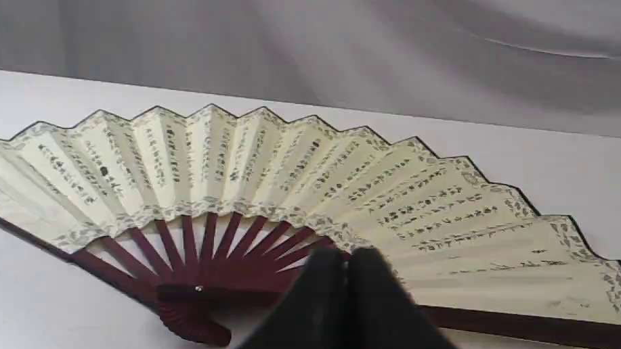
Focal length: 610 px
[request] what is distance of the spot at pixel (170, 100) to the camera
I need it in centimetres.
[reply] 67.6 cm
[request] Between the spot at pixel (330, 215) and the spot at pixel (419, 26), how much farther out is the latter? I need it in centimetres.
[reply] 91.9 cm
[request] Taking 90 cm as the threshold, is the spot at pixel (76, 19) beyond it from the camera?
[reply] yes
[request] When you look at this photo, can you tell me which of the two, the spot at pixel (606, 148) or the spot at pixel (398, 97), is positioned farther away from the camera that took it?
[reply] the spot at pixel (398, 97)
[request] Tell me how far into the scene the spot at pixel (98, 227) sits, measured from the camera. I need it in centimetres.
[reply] 46.7 cm
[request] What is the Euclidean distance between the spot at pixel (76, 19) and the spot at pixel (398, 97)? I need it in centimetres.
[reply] 78.3 cm
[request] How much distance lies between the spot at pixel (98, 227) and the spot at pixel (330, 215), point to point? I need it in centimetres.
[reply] 17.4 cm
